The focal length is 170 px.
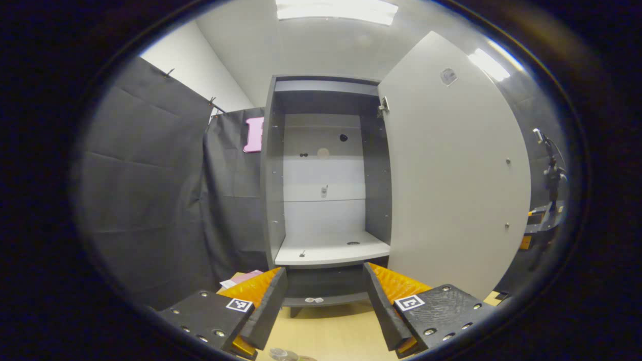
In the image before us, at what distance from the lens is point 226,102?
1.75 metres

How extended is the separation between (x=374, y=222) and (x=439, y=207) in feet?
1.21

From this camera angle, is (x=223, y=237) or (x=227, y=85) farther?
(x=227, y=85)

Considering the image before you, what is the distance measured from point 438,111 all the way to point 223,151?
1247 millimetres

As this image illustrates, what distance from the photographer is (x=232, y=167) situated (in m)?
1.02

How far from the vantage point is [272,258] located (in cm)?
38.5

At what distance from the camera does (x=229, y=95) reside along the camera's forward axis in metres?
1.82

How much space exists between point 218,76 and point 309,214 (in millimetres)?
2316

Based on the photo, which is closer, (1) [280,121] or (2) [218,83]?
(1) [280,121]

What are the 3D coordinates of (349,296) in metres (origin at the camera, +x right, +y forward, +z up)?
(0.104, 0.445, -0.477)

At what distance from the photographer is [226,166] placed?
3.313 feet

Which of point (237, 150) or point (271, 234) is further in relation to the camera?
point (237, 150)

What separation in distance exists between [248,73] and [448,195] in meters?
2.82

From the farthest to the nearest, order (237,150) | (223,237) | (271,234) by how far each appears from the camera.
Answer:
1. (237,150)
2. (223,237)
3. (271,234)

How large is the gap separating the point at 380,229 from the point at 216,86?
2.41 meters

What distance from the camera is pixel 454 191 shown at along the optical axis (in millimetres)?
228

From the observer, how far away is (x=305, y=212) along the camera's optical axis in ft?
2.30

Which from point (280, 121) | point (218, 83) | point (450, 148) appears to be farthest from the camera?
point (218, 83)

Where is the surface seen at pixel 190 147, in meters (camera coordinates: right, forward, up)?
(-0.913, 0.849, 0.261)

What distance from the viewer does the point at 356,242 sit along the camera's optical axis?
0.56m

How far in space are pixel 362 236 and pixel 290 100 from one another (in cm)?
67.9

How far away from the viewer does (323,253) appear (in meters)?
0.47

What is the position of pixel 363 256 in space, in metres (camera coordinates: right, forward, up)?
(0.126, 0.423, -0.254)
